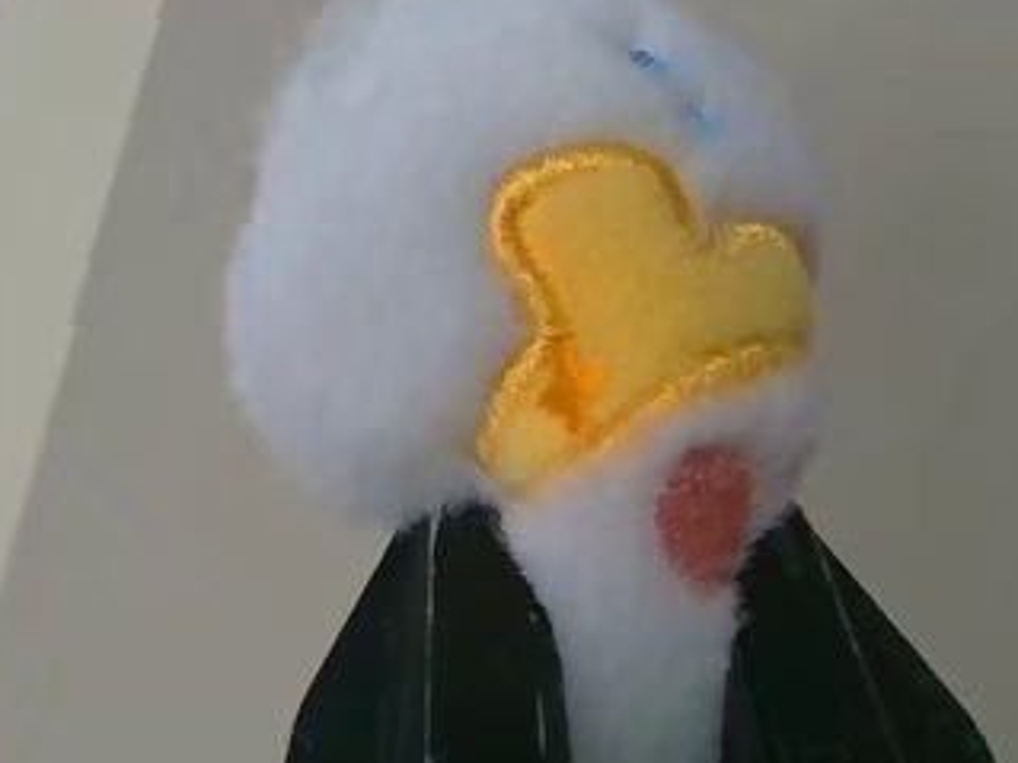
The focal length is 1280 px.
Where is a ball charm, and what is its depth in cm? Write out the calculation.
Position in the image: (528, 231)
Opposite edges: (245, 406), (779, 517)
Size in the image = √((779 − 245)² + (517 − 406)²) = 545 px
Real size ≈ 3.5 cm
Depth = focal length × real size / size in the image = 1280 × 3.5 / 545 = 8.2 cm
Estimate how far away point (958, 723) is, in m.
0.066
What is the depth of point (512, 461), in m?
0.074
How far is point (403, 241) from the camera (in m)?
0.077
